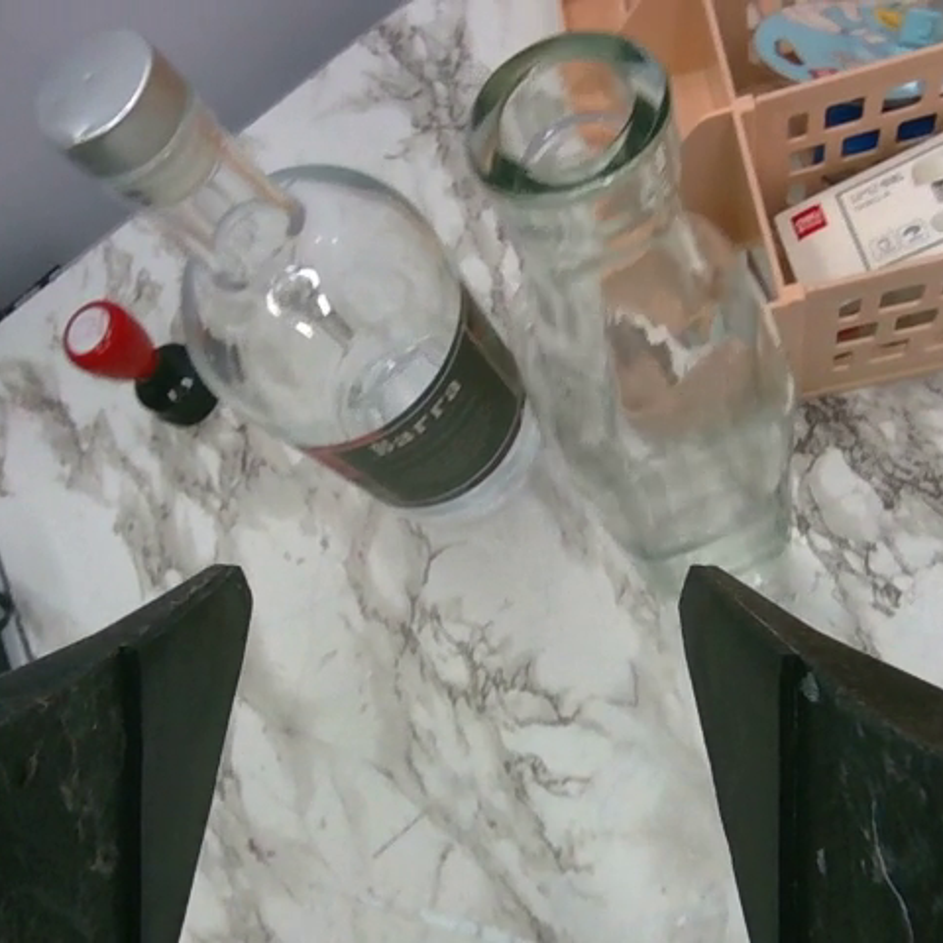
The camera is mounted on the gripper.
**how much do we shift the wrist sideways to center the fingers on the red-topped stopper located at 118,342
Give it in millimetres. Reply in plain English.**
It's 169 mm to the left.

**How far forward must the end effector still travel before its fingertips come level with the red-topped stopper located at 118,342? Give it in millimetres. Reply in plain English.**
218 mm in the pointing direction.

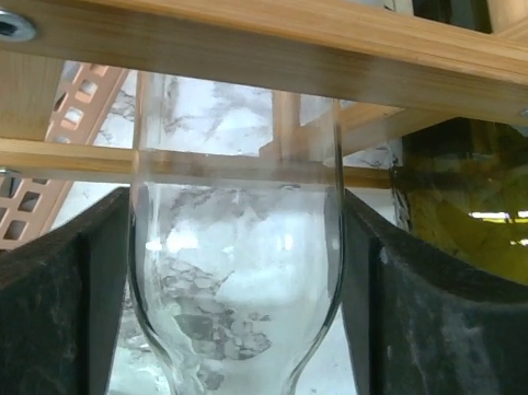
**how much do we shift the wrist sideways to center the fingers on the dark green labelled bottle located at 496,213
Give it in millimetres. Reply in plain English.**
It's 81 mm to the right.

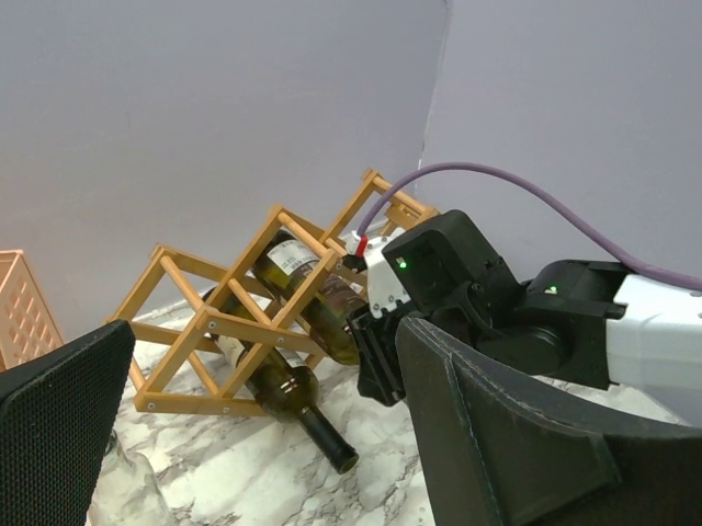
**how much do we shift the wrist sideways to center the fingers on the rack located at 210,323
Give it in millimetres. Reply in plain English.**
It's 64 mm to the left.

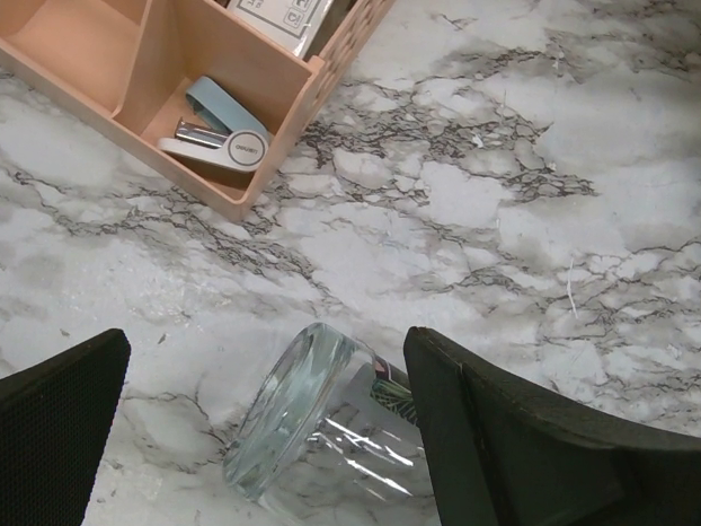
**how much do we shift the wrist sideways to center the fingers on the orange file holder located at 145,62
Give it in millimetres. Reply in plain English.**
It's 66 mm to the left.

